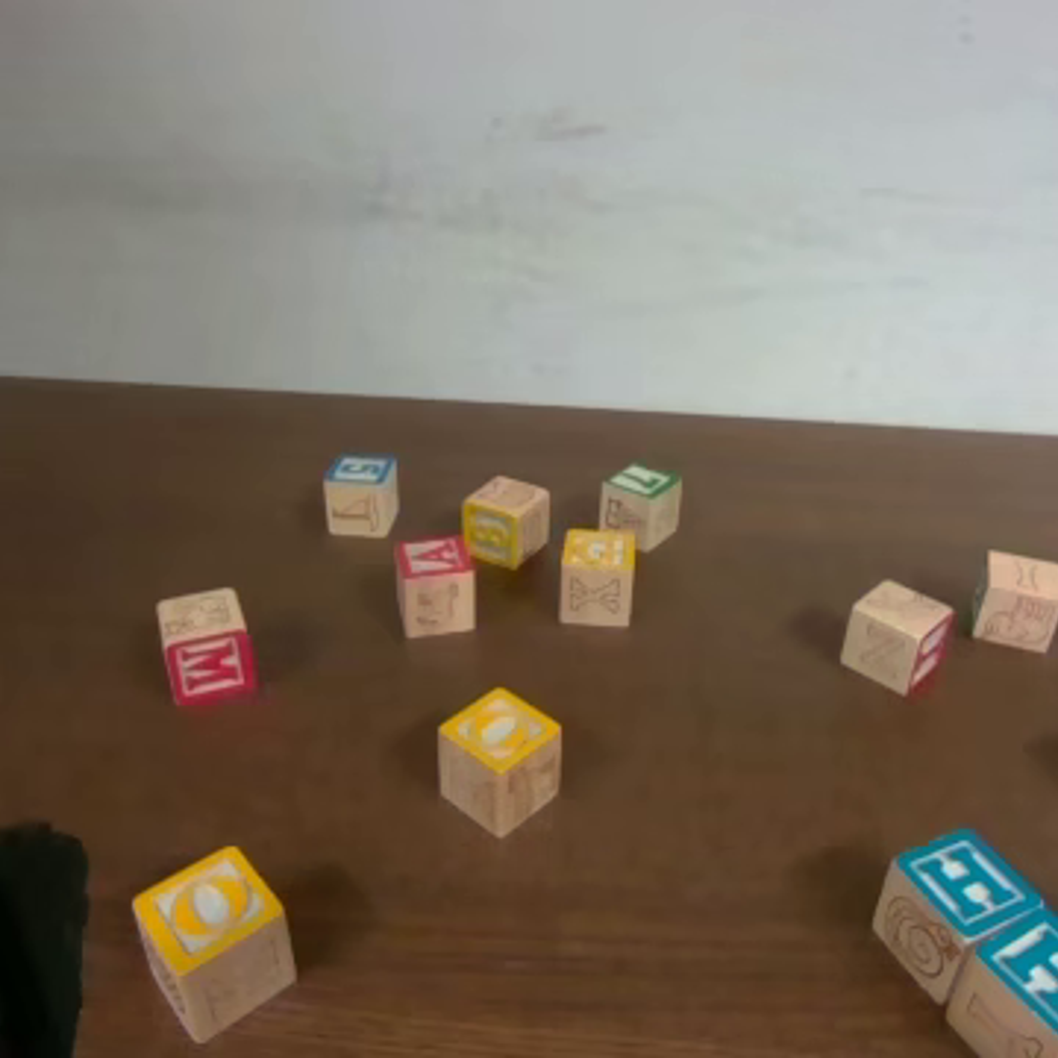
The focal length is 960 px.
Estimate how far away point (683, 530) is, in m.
0.515
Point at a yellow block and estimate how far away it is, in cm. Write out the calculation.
Pixel: (216, 938)
Edges: (153, 977), (283, 908)
Size in the image = √((283 − 153)² + (977 − 908)²) = 147 px
Physical size ≈ 3.7 cm
Depth = focal length × physical size / size in the image = 960 × 3.7 / 147 = 24.2 cm
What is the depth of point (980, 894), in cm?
27.2
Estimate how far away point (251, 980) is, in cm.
26.4
